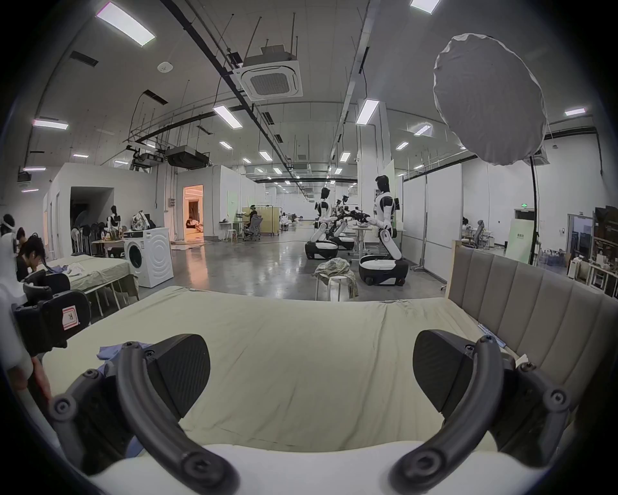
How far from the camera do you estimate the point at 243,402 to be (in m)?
0.361

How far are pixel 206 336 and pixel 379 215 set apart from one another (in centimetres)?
243.1

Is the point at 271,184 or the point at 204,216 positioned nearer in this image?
the point at 204,216

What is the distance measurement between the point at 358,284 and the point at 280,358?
2140mm

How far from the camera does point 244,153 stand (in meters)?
7.879

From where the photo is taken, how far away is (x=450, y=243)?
220.1cm

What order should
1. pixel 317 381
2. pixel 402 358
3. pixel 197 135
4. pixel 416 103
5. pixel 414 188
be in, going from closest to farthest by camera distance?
pixel 317 381, pixel 402 358, pixel 414 188, pixel 416 103, pixel 197 135

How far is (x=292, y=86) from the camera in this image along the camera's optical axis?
7.718 feet

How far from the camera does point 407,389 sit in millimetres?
385

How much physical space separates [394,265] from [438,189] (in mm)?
1539

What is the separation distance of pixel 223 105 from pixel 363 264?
4215mm

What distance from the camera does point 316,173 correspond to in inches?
340.53

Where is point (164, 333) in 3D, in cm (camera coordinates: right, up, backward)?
(-63.3, -37.5, -58.3)

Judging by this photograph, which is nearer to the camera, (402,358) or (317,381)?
(317,381)

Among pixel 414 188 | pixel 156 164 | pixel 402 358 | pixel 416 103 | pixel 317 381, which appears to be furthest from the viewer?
pixel 156 164

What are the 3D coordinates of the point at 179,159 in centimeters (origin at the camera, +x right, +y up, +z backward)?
(-477.6, 324.4, -513.2)

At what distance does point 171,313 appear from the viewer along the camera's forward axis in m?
0.758

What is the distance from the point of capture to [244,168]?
26.189ft

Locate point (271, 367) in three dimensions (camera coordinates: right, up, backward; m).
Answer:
(-0.122, -0.393, -0.514)

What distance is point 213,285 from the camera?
2.471 metres

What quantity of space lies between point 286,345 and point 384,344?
0.386 m

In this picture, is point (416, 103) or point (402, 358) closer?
point (402, 358)

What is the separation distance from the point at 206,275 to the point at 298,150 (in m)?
7.780
